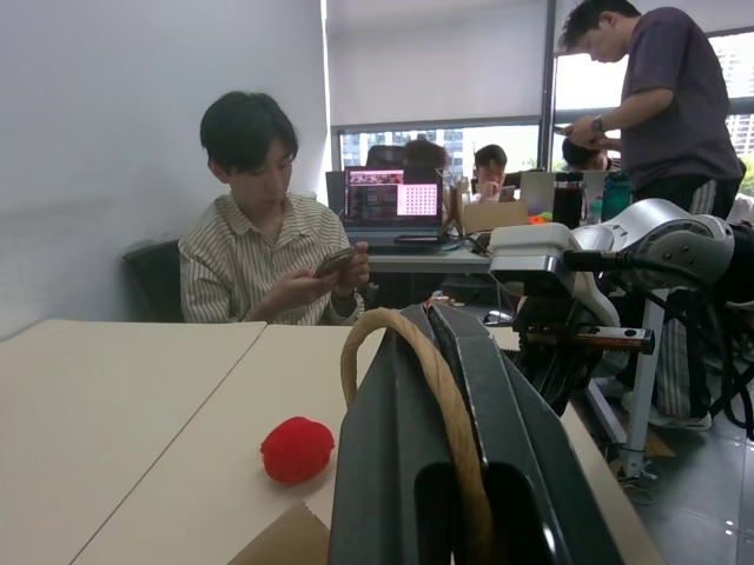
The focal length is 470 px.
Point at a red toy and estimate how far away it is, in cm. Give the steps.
Location: (297, 447)
Endpoints: (270, 477), (323, 425)
Size in pixels = √((323 − 270)² + (477 − 425)²) = 74 px
Physical size ≈ 6.5 cm
Depth = focal length × physical size / size in pixels = 470 × 6.5 / 74 = 41.3 cm
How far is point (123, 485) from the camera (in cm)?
41.1
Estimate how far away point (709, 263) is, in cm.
31.6
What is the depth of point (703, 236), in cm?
31.4
